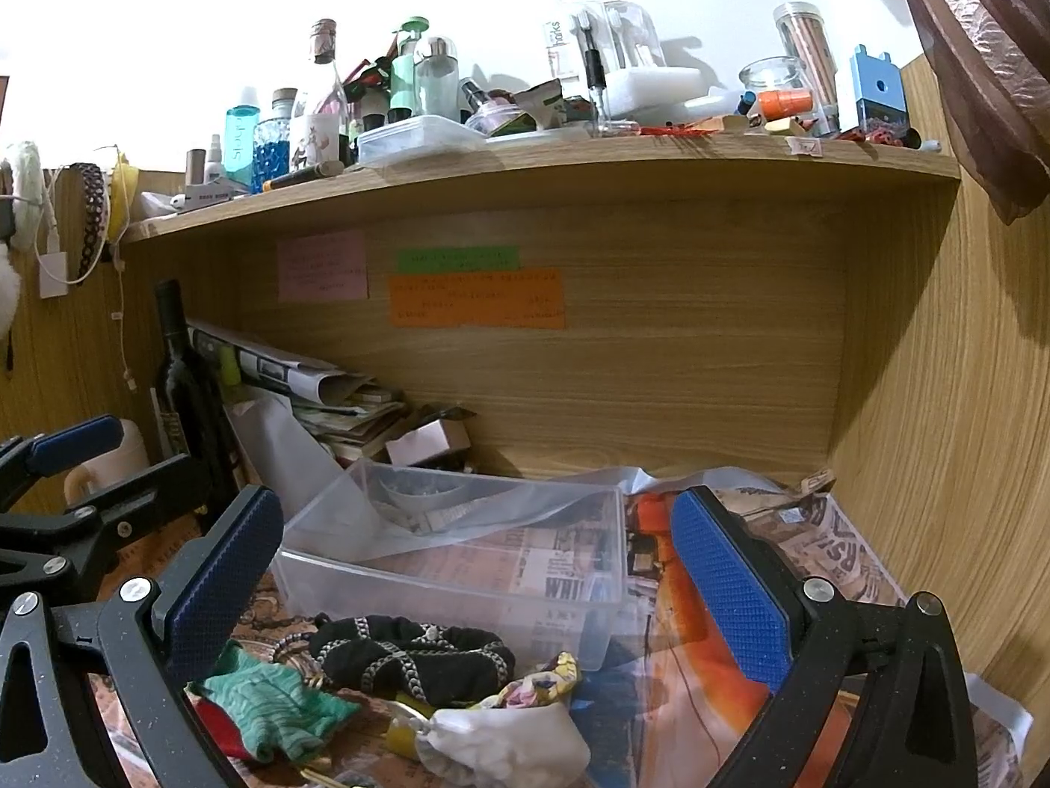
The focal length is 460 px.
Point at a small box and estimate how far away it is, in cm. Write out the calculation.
Pixel: (436, 439)
Opposite edges: (389, 454), (465, 429)
Size in pixels = √((465 − 389)² + (454 − 429)²) = 80 px
True size ≈ 9.1 cm
Depth = focal length × true size ÷ size in pixels = 460 × 9.1 ÷ 80 = 52.3 cm
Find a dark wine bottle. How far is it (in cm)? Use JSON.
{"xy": [196, 426], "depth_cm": 39.9}
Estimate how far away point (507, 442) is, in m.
0.53
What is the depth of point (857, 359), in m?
0.34
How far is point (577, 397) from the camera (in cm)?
49.6
